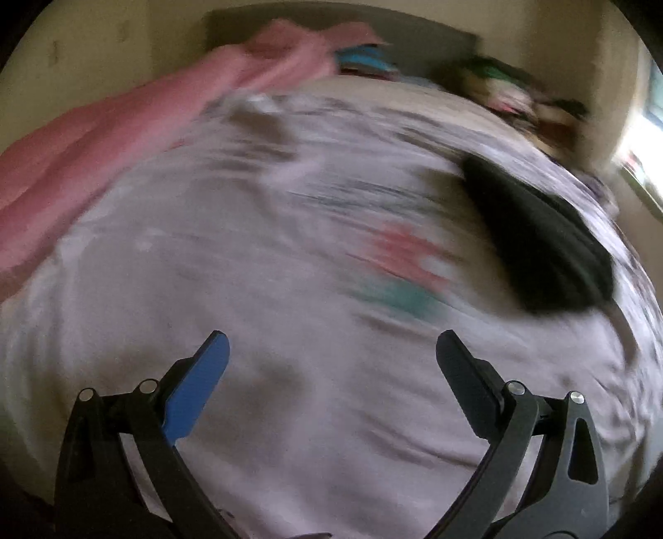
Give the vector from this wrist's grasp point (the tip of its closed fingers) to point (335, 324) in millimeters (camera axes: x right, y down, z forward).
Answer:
(3, 4, 31)

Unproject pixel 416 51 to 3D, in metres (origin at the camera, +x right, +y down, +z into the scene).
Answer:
(0.628, -1.562, 1.312)

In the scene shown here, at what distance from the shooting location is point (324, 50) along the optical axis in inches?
40.74

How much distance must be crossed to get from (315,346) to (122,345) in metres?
0.138

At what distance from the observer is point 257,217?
0.225 meters

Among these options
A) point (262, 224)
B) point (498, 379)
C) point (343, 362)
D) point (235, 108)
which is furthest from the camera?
point (235, 108)

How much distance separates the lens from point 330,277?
0.190 m

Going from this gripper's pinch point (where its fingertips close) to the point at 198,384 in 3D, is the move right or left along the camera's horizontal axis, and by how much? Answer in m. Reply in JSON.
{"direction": "left", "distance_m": 0.048}

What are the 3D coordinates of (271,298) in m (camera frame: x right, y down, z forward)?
(-0.041, 0.023, 0.170)

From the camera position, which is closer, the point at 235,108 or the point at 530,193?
the point at 530,193

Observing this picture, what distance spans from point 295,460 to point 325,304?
103 mm

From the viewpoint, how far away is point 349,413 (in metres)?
0.122

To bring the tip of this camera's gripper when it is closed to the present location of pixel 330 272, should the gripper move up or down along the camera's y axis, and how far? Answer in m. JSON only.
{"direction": "up", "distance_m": 0.029}

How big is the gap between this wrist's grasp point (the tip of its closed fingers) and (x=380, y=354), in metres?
0.042

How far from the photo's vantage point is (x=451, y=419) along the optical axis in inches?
4.70

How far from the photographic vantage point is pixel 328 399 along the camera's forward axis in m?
0.126

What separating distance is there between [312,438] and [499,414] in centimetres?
9.3

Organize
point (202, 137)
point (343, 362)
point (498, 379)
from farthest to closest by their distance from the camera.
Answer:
point (202, 137) > point (343, 362) > point (498, 379)

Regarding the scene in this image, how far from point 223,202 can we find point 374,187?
16.5 cm

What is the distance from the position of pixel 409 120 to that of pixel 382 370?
0.589 meters

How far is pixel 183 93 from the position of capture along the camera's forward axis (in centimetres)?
37.5

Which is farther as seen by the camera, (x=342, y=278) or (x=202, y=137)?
(x=202, y=137)

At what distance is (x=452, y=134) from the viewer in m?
0.507

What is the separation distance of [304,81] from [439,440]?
1176 mm

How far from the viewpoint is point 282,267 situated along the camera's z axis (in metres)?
0.190

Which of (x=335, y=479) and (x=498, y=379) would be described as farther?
(x=335, y=479)

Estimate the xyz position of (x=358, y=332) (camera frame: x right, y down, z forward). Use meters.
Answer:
(0.018, 0.044, 0.160)
